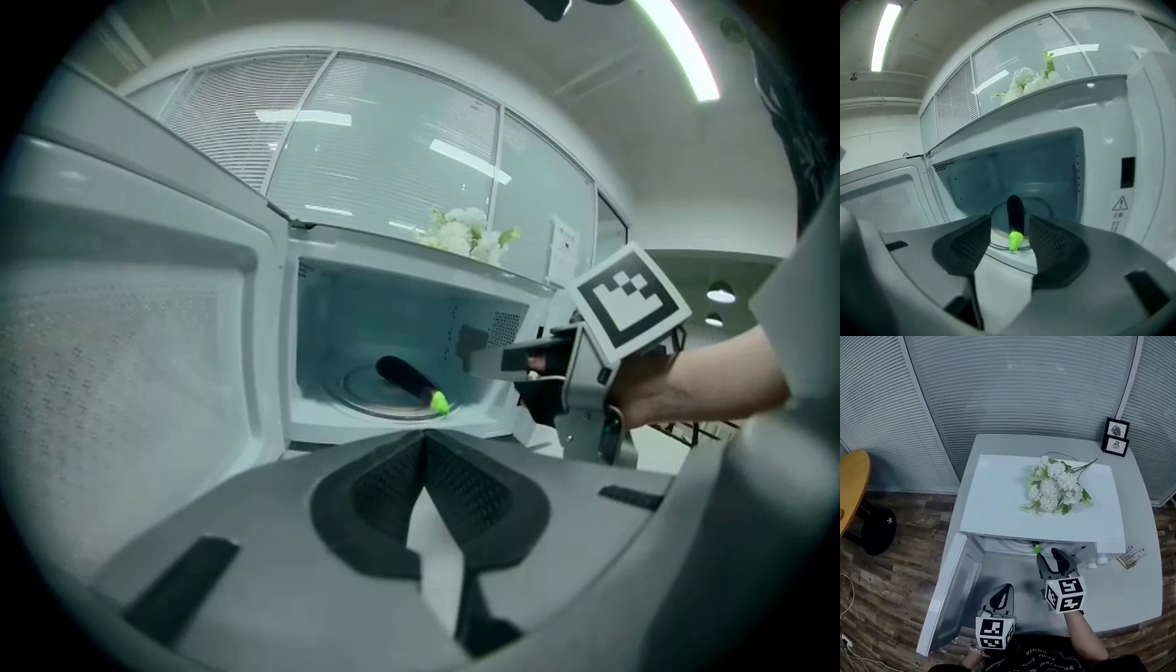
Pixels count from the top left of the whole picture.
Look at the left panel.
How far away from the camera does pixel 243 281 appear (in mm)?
109

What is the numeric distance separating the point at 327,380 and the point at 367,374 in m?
0.079

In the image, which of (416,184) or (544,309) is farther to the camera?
(416,184)

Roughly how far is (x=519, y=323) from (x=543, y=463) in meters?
0.227

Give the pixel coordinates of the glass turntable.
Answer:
(363, 390)

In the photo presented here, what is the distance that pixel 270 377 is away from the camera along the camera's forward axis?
0.152 m

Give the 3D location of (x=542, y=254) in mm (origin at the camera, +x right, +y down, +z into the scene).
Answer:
(772, -512, 1102)

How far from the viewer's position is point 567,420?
0.126 meters

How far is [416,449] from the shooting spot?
9.4 cm

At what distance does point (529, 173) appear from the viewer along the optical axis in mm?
955

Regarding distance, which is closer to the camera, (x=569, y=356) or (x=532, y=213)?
(x=569, y=356)

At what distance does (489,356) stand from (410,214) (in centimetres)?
85.8

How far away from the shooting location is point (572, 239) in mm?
1173

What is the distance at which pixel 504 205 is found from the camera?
947 millimetres

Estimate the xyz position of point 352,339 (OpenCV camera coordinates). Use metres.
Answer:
(-0.164, 0.009, 0.453)

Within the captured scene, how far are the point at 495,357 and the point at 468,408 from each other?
0.160 m

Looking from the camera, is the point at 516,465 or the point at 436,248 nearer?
the point at 516,465

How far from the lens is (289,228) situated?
142 millimetres
